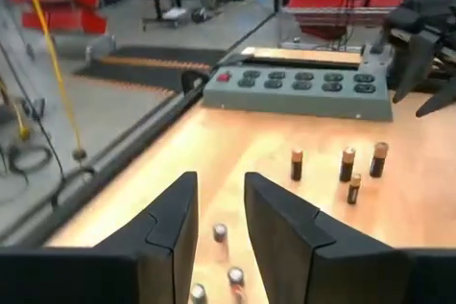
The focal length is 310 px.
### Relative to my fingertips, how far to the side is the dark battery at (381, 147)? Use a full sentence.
Seen from the wrist camera, the dark battery at (381, 147) is offset from the fingertips by 226 millimeters to the right.

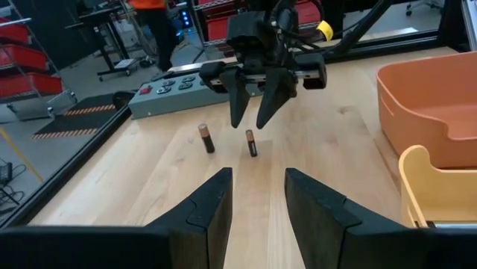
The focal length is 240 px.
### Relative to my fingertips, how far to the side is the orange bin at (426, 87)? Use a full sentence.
Seen from the wrist camera, the orange bin at (426, 87) is offset from the fingertips by 258 millimeters to the right.

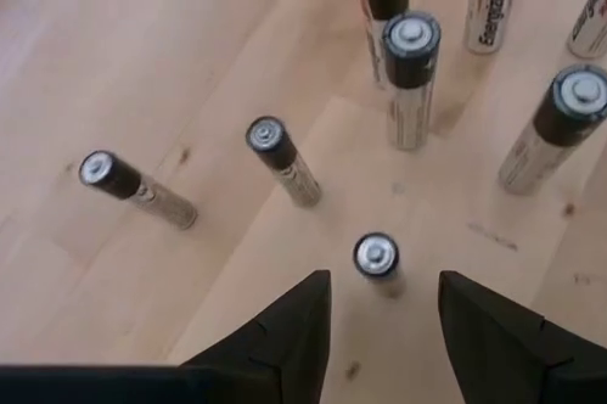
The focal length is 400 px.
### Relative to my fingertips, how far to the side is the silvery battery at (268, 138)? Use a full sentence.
Seen from the wrist camera, the silvery battery at (268, 138) is offset from the fingertips by 32 millimeters to the left.

